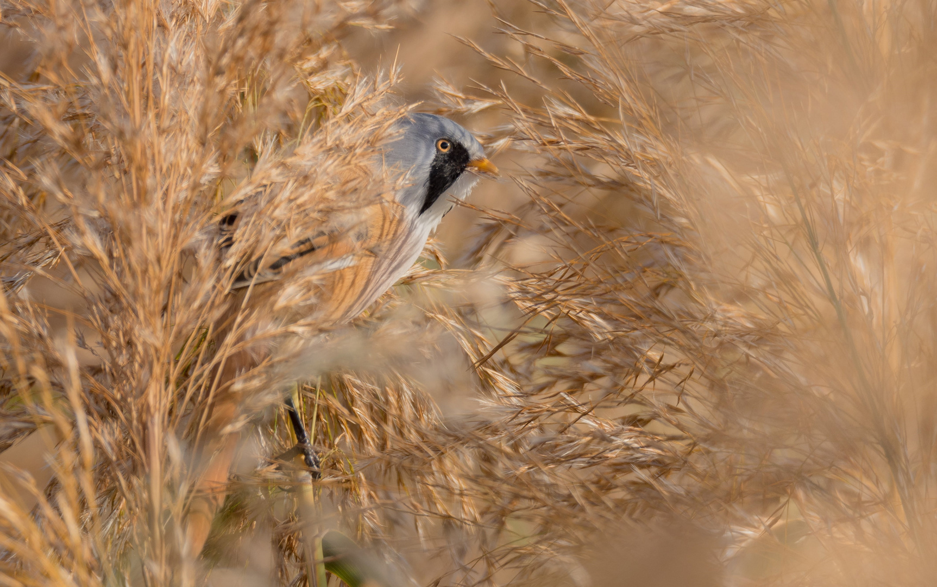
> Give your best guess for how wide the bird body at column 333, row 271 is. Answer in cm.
4.0
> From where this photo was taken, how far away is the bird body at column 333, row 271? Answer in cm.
20.3
